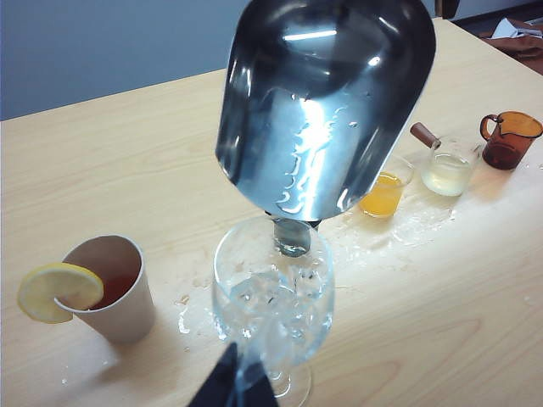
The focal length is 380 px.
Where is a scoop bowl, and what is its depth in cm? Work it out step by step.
Location: (322, 102)
Endpoints: (224, 91), (408, 118)
Size in the image = sqrt((408 - 224)**2 + (118 - 91)**2) = 186 px
Actual size ~ 10.6 cm
Distance from the camera = focal length * actual size / size in the image = 380 * 10.6 / 186 = 21.7 cm
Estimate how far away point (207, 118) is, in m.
0.62
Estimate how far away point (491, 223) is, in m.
0.48
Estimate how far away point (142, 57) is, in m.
1.59
